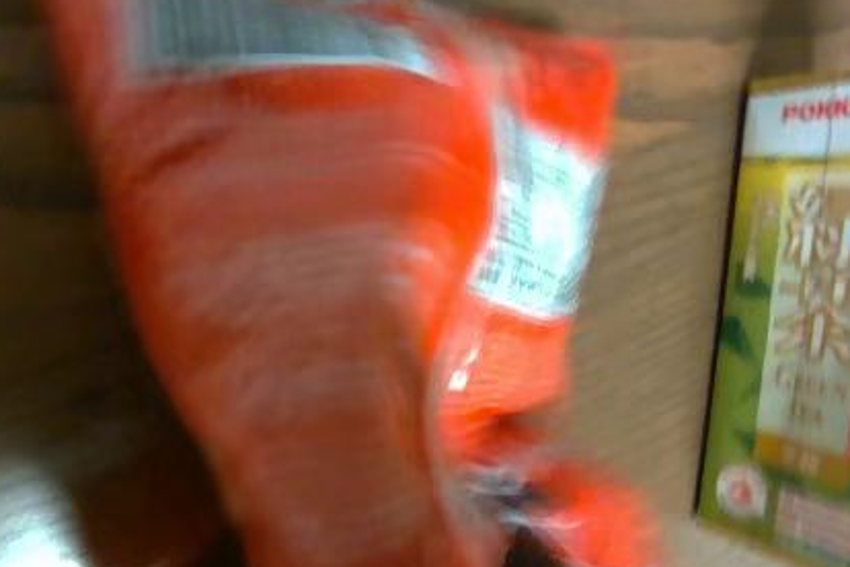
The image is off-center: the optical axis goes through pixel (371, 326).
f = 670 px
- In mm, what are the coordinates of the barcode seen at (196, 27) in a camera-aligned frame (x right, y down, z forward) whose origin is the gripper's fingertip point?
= (-25, -78, 3)
